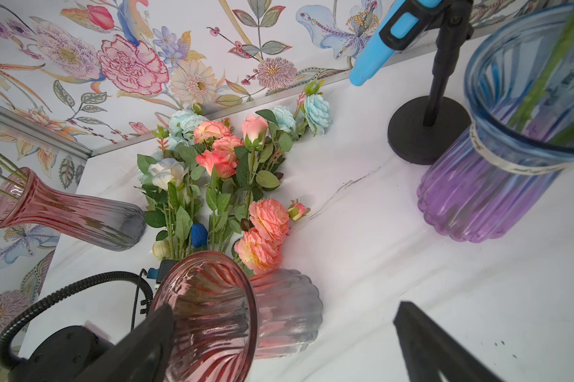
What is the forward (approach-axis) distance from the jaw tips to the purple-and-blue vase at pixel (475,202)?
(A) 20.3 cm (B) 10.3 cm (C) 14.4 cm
C
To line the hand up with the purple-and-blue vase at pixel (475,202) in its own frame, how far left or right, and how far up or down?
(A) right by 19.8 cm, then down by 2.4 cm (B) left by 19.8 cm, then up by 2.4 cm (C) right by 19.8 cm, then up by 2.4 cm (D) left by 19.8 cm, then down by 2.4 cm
A
